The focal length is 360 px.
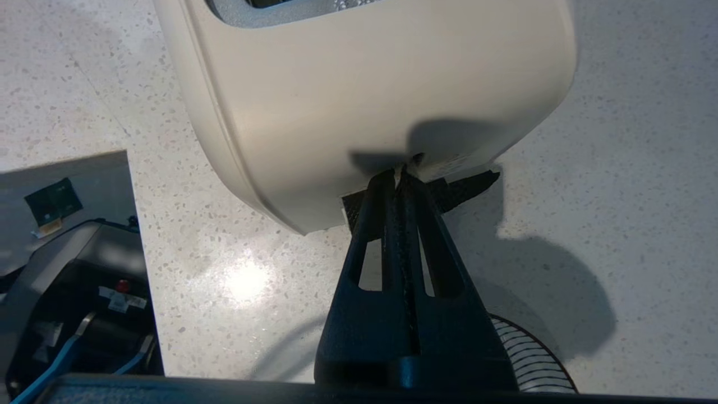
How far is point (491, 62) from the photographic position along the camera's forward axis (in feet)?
0.337

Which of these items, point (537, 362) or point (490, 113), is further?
point (537, 362)

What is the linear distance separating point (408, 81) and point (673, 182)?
0.297 meters

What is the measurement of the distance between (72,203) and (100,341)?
1.547 feet

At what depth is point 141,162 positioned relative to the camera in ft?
0.837

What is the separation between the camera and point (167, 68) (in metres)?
0.263

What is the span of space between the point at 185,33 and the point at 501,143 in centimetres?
10.7

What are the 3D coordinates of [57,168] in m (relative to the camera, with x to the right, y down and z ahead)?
(-0.221, -0.025, 0.264)

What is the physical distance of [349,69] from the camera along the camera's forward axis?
9.6 centimetres

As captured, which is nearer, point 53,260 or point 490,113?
point 490,113

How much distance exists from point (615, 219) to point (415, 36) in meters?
0.261

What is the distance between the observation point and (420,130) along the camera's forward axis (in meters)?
0.107

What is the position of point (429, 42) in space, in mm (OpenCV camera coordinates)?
(19, -43, 98)

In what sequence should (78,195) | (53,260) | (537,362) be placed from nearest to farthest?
(537,362) → (53,260) → (78,195)

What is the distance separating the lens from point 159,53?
0.264m

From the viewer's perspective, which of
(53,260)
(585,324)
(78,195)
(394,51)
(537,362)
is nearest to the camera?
(394,51)

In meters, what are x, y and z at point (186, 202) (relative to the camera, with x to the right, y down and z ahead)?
(-0.121, 0.000, 0.254)

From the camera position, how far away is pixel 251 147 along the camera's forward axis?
0.099m

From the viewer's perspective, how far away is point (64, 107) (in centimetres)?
25.6

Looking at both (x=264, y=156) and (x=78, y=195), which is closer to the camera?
(x=264, y=156)

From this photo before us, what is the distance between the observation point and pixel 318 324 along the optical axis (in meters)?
0.252

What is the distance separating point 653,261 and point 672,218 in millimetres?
38

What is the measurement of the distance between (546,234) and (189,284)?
26.0cm
